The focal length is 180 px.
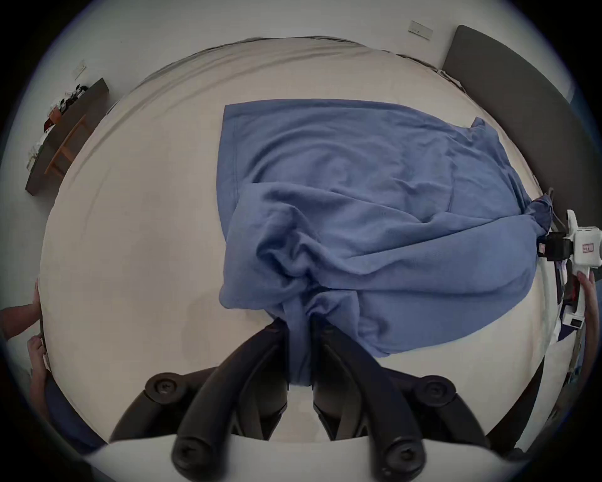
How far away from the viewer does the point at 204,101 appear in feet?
0.70

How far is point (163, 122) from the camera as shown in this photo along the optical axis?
19.7cm

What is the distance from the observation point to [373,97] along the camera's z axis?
22.5 cm

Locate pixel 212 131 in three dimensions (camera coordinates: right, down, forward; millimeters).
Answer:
(-112, -140, 181)

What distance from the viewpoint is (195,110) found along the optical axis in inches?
7.97

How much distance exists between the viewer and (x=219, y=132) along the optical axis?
0.18 m

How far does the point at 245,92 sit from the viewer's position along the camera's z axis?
0.22 m

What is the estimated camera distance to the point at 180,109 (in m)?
0.21

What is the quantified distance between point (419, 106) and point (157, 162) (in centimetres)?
45.6

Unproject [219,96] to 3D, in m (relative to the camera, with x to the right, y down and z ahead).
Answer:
(-0.141, -0.249, 0.216)

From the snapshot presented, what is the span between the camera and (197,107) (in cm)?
20.5

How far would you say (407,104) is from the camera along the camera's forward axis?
0.23 metres

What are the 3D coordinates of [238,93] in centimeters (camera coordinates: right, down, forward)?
(-10.4, -24.4, 21.6)

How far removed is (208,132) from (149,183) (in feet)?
0.32
